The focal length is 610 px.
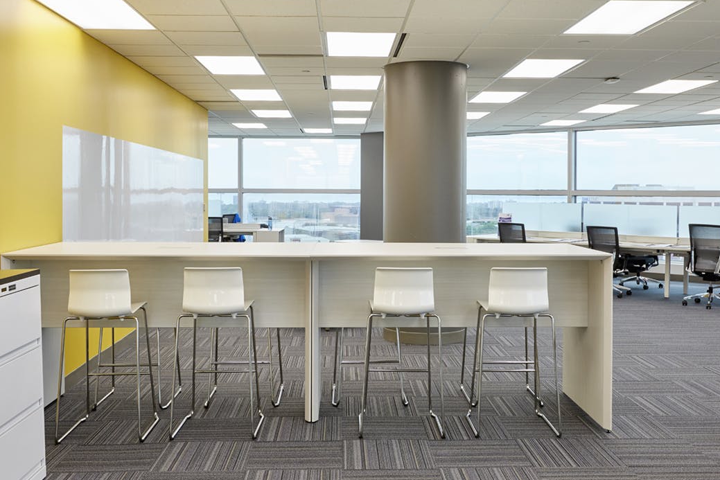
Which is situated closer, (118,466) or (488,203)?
(118,466)

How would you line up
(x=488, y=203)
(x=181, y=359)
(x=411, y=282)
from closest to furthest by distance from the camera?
(x=411, y=282), (x=181, y=359), (x=488, y=203)

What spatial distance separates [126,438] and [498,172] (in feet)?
32.0

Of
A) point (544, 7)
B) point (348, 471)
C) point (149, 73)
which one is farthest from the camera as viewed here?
point (149, 73)

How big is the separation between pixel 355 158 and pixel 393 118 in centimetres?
747

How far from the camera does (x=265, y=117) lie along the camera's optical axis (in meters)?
9.79

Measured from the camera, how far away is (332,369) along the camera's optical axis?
471 centimetres

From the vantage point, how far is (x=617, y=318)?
6.93 metres

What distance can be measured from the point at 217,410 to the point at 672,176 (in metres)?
8.85

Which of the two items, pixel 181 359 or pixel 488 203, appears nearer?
pixel 181 359

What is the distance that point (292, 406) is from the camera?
3924 millimetres

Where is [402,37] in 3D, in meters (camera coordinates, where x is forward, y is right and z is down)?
(4.93, 0.35, -1.64)

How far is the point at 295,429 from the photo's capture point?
138 inches

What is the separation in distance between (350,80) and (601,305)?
409 cm

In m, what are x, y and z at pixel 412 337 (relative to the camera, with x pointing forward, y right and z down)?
(5.71, 0.49, 0.91)

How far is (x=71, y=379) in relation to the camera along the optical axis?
4.37 m

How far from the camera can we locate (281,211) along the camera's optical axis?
1321cm

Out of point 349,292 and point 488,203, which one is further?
point 488,203

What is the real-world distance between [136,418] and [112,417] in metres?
0.14

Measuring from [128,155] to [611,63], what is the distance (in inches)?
183

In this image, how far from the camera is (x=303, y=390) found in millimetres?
4240

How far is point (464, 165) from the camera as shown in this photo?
594 centimetres

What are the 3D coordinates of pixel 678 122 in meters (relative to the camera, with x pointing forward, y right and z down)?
(9.81, 5.13, -1.90)
